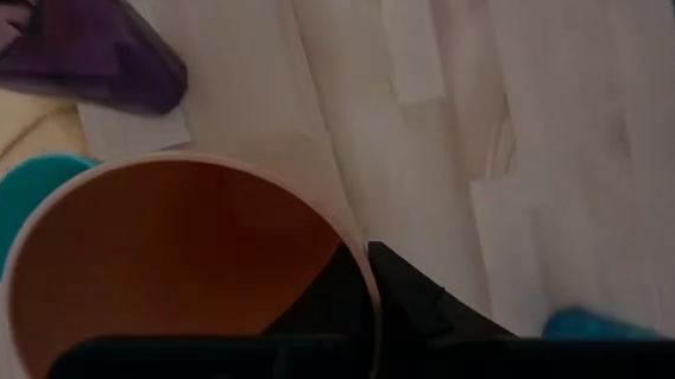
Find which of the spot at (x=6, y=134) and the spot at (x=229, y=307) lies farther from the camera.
I think the spot at (x=6, y=134).

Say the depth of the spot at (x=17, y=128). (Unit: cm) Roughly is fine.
Its depth is about 33 centimeters.

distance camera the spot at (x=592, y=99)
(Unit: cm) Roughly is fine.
The spot at (x=592, y=99) sits about 34 centimeters away.

